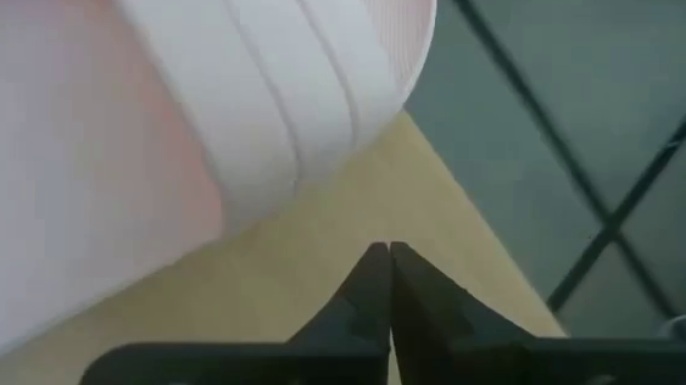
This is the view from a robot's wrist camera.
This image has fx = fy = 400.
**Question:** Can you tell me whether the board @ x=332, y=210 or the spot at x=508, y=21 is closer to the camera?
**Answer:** the board @ x=332, y=210

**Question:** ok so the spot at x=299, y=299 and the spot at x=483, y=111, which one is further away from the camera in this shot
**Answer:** the spot at x=483, y=111

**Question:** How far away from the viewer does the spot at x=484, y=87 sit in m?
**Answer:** 1.39 m

